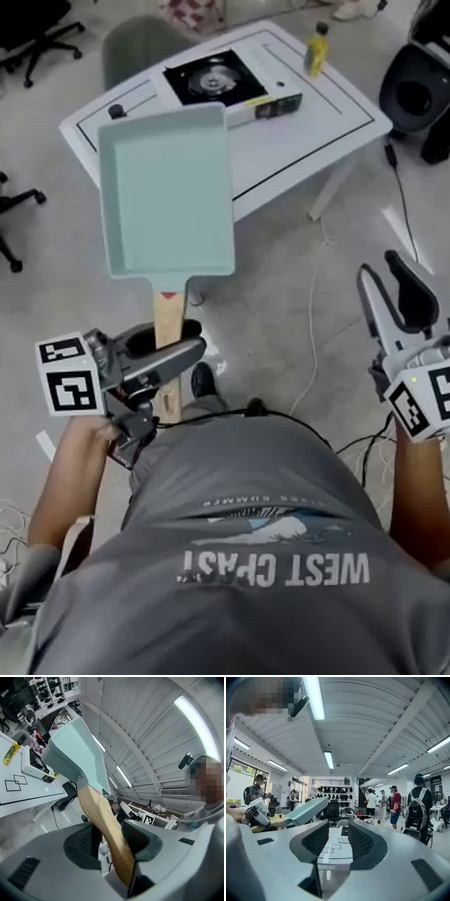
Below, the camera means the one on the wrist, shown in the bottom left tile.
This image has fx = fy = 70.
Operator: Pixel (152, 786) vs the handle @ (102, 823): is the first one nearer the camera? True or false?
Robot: false
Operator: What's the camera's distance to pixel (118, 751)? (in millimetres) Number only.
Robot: 2865
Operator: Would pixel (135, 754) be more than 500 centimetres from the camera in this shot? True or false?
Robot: false
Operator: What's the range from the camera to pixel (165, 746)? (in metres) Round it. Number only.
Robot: 1.13
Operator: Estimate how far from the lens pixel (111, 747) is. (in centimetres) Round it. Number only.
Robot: 306
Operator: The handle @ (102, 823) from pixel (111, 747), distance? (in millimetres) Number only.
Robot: 3705
